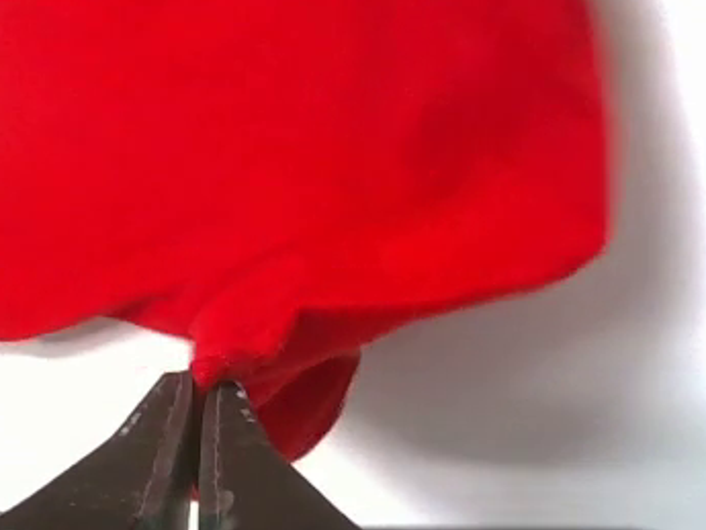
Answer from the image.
Question: Which one is farther, camera-wise: the spot at pixel (510, 502) or the spot at pixel (80, 365)?
Answer: My answer is the spot at pixel (80, 365).

Question: What's the z-distance of the spot at pixel (326, 86) from the camera? (in m)
Answer: 0.279 m, roughly.

Question: Of the spot at pixel (181, 256) and the spot at pixel (381, 395), which sits deeper in the scene?
Answer: It would be the spot at pixel (181, 256).

Question: How far off is the spot at pixel (496, 340) from whoever took this picture? (in m)
Answer: Its depth is about 0.247 m.

